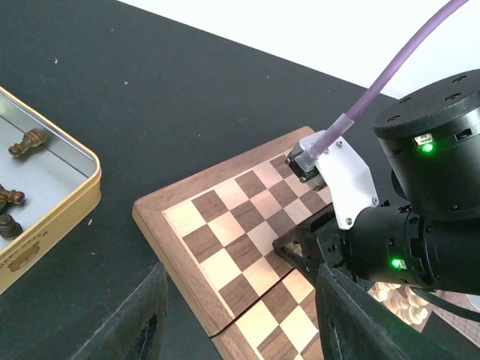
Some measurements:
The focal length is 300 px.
| the pawn at (35, 136) left/right of gripper | left |
| depth to the pawn at (35, 136) | 28.5 cm |
| the gold tin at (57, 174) camera depth | 29.1 cm |
| the gold tin left or right of hand | left |
